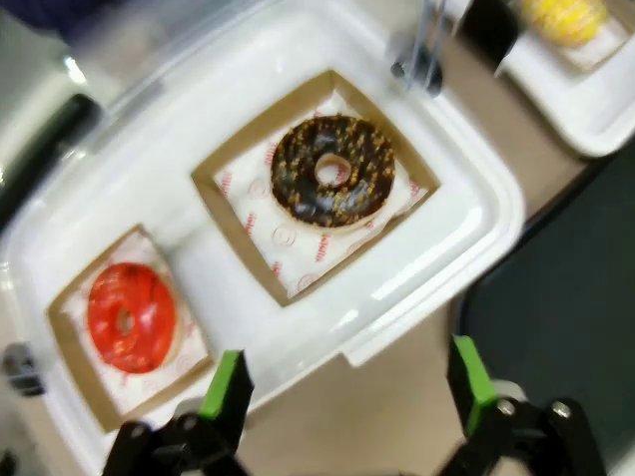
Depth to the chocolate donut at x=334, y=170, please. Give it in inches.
approx. 10.1 in
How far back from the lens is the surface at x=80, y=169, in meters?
approx. 0.312 m
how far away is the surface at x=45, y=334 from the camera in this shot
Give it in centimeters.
approx. 29.5 cm
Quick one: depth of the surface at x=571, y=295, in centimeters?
approx. 25.2 cm
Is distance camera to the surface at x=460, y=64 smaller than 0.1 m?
no
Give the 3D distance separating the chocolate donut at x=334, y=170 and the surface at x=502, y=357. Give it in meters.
approx. 0.199 m
